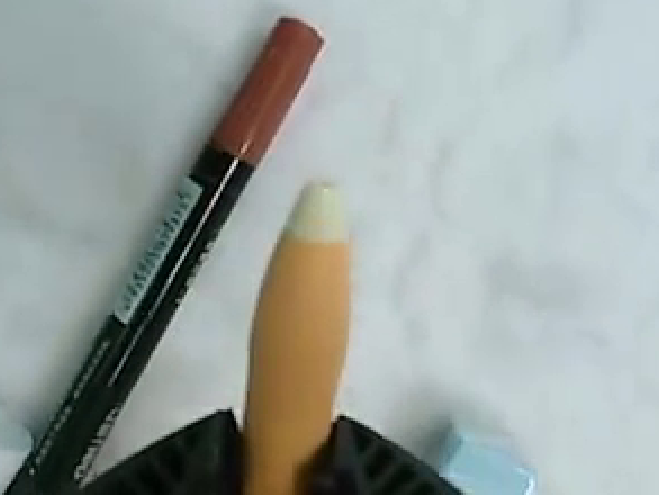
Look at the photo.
Prompt: camera to the dark pencil at (165,262) distance pls
I need it in inches.
Response: 6.9

Prompt: camera to the small pale-blue eraser at (480,466) distance pls
I need it in inches.
Response: 6.8

Prompt: camera to the spot at pixel (347,84) distance pls
I need it in inches.
Response: 7.1

Prompt: camera to the orange pen at (289,329) distance pls
I need it in inches.
Response: 4.9

Prompt: camera to the spot at pixel (486,93) distance pls
I need it in inches.
Response: 7.0

